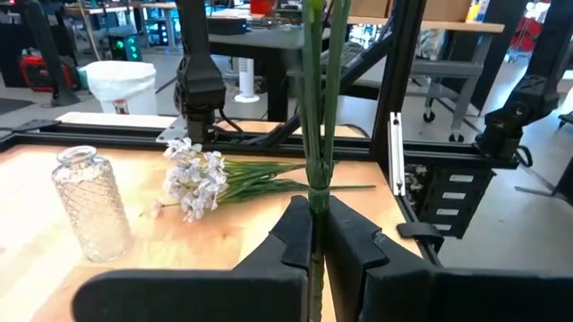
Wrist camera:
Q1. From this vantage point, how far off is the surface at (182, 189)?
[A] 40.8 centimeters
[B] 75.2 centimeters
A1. [A]

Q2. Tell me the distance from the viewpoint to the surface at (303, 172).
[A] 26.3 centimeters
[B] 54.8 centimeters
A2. [B]

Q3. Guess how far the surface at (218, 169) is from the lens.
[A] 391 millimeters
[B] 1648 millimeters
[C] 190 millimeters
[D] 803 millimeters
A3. [A]

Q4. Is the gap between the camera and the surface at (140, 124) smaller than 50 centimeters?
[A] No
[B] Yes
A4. [A]

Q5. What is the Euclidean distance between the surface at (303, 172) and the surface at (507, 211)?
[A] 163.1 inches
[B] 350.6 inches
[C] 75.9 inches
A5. [C]

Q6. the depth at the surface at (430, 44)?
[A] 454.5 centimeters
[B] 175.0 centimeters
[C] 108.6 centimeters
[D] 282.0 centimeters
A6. [D]

